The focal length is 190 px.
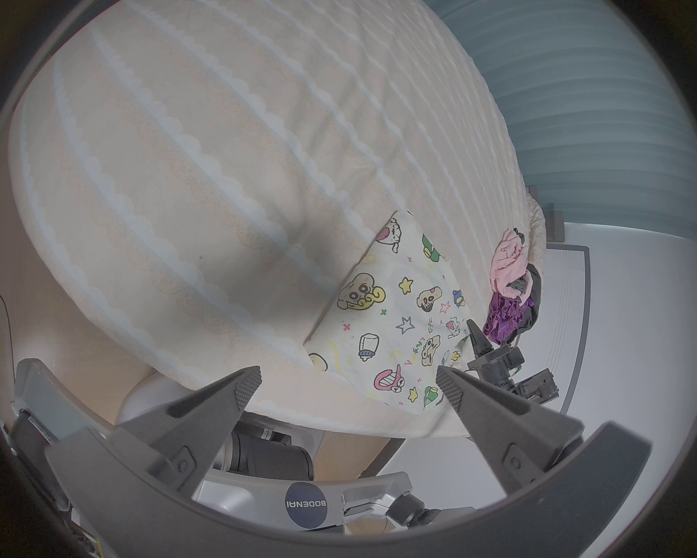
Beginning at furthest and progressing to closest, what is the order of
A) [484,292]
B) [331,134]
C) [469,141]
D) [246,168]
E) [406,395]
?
[484,292], [469,141], [406,395], [331,134], [246,168]

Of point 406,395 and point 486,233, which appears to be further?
point 486,233

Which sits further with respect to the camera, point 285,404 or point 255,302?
point 285,404

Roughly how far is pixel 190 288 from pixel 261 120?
172 mm

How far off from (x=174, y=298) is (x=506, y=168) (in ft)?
3.388

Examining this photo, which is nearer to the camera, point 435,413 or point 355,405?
point 355,405

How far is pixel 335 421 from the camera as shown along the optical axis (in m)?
0.233

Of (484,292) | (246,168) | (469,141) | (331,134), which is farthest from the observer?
(484,292)

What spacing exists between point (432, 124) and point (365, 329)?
1.250 ft

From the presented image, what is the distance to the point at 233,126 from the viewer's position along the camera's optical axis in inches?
5.05

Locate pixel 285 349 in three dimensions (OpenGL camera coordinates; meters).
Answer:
(-0.064, -0.072, -0.181)

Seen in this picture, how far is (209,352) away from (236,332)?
1.32 inches

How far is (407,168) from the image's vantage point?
24.8 centimetres

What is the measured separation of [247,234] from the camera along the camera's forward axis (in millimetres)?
152

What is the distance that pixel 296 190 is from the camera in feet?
0.562

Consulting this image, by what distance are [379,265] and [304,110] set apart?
0.628 feet

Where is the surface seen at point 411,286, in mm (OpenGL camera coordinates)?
(76, -9, -217)

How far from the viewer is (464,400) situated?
6.5 centimetres

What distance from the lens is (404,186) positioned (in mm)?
247

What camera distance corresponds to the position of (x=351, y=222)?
20.8cm

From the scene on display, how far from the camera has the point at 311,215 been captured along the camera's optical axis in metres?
0.183

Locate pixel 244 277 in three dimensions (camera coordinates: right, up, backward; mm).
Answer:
(-91, 2, -154)

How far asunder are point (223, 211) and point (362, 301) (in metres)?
0.155
